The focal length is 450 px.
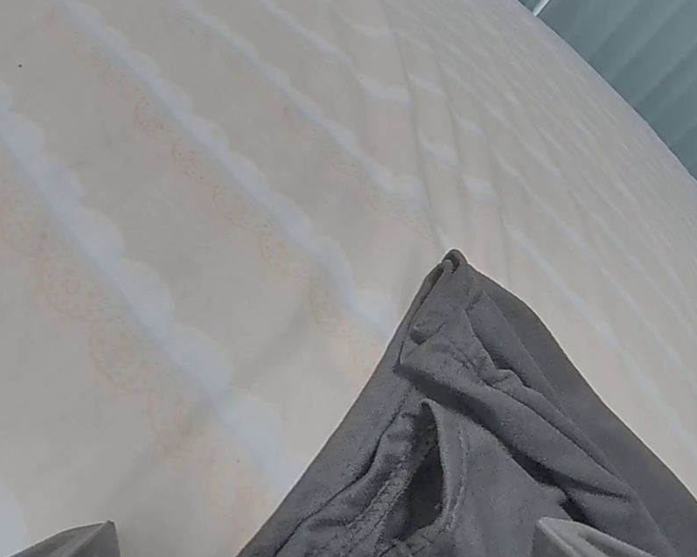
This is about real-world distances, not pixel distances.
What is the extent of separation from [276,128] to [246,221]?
0.072 metres

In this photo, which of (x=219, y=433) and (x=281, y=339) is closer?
(x=219, y=433)

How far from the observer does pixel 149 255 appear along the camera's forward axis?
5.97 inches

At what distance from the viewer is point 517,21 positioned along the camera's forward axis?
84.5cm

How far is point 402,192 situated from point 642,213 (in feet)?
1.412

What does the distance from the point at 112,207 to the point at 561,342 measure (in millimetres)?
246

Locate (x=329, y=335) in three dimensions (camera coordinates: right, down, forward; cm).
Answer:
(-0.7, 2.2, 17.4)

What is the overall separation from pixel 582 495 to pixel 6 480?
212 millimetres

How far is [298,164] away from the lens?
0.727 feet

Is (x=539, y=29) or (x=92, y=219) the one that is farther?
(x=539, y=29)

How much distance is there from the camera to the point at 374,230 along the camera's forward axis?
22.2 cm

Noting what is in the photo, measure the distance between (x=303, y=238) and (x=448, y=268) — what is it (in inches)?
2.60

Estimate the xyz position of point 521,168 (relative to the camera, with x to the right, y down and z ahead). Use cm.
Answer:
(14.7, -9.5, 37.2)

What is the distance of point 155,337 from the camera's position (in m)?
0.136

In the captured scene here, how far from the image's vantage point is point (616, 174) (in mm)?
547

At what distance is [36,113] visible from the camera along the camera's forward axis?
159mm

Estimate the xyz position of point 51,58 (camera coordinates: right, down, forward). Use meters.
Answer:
(-0.140, -0.108, 0.180)

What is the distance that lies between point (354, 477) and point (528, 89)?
1.834ft

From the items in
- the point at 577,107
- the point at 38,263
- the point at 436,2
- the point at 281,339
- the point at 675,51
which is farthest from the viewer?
the point at 675,51

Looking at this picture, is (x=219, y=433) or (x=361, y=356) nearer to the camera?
(x=219, y=433)

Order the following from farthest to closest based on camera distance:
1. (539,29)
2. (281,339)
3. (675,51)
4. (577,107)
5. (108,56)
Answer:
1. (675,51)
2. (539,29)
3. (577,107)
4. (108,56)
5. (281,339)

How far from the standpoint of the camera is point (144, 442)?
4.59 inches

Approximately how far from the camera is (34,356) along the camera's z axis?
113mm
